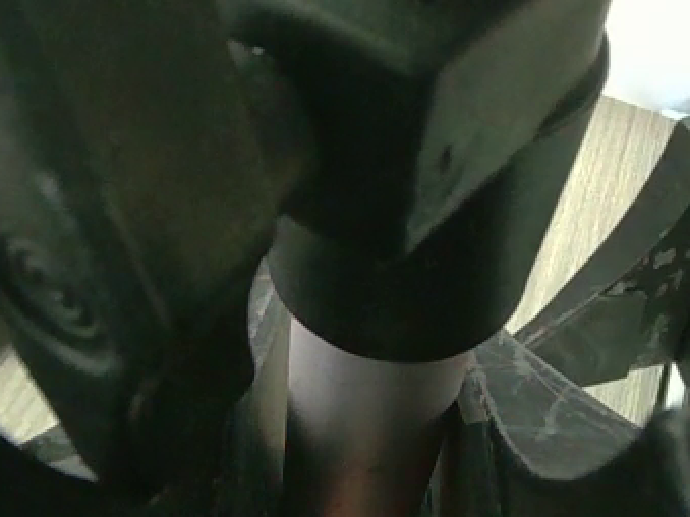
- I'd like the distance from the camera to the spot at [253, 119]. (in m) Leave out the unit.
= 0.056
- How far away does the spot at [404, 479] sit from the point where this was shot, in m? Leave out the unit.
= 0.102
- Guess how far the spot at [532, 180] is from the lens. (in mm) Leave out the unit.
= 77
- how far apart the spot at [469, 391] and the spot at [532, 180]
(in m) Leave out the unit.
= 0.026
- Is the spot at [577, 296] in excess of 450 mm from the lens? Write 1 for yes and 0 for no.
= 0
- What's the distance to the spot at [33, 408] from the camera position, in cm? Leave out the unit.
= 49.1
